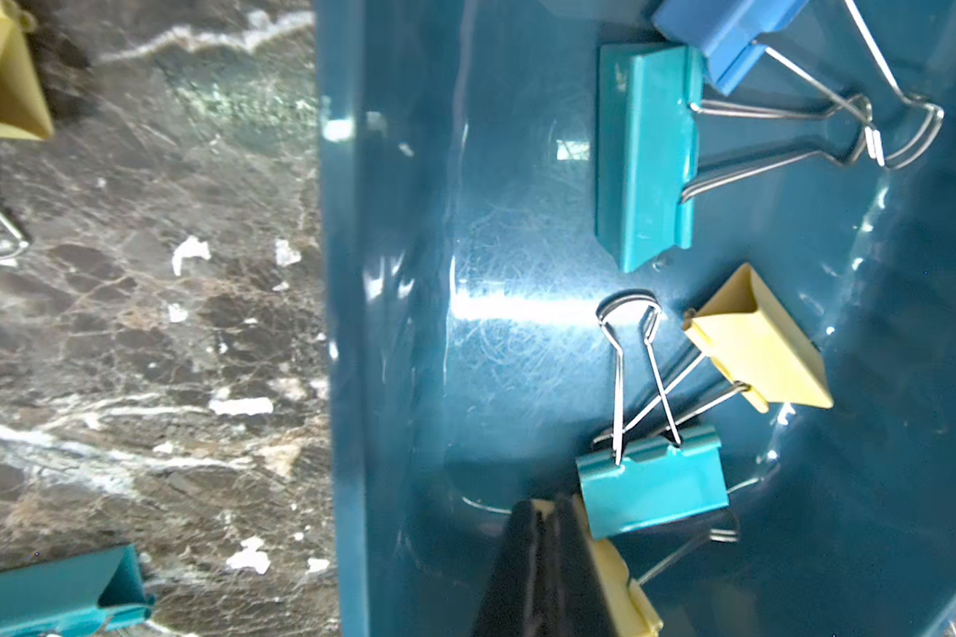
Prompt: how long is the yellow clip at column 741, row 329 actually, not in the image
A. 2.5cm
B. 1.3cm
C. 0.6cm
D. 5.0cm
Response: D

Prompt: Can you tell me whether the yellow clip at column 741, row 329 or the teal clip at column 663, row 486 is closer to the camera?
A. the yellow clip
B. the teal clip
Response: A

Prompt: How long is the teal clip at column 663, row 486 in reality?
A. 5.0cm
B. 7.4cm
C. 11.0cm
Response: A

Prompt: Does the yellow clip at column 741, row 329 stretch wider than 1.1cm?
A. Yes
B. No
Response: A

